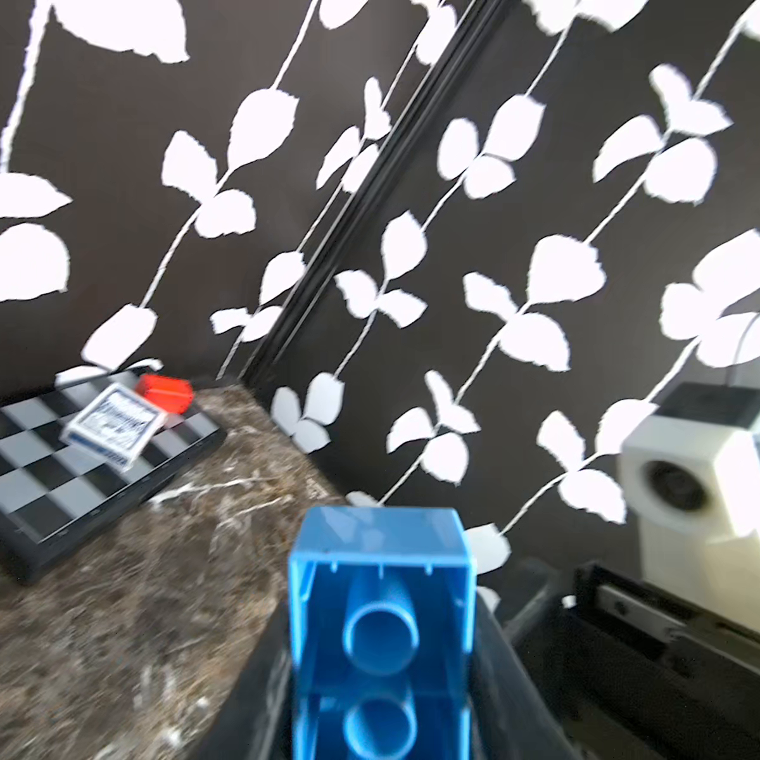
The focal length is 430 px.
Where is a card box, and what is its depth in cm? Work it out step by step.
Pixel: (115, 428)
Endpoints: (85, 406), (145, 446)
Apparent size = sqrt((145 - 85)^2 + (446 - 406)^2) = 72 px
True size: about 7.1 cm
Distance from the camera = focal length * true size / apparent size = 430 * 7.1 / 72 = 42.4 cm
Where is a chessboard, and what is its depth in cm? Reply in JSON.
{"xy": [37, 474], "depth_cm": 36.7}
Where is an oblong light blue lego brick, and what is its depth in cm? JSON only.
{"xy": [382, 593], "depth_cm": 7.2}
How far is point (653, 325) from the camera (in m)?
0.59
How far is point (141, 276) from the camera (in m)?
0.50
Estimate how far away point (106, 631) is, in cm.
33.6
